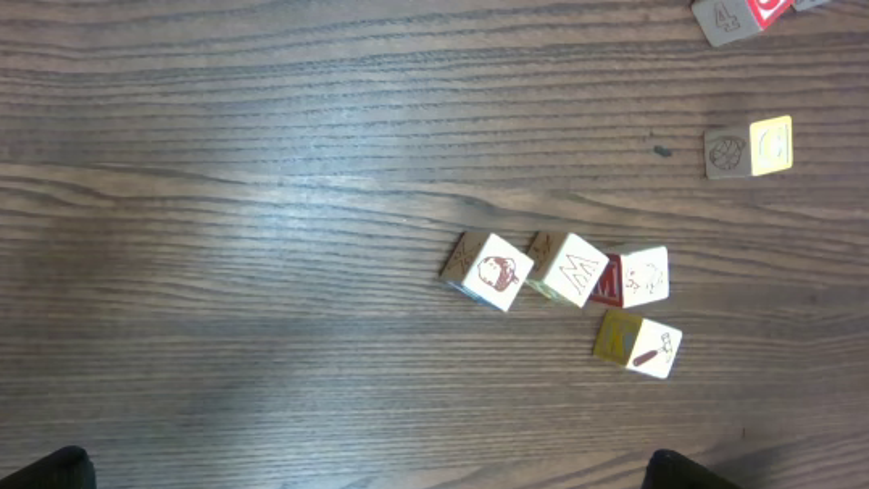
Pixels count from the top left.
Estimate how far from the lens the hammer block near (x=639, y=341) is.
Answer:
That's 29.2 cm.
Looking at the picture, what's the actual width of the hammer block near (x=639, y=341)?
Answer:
Best guess: 2.9 cm.
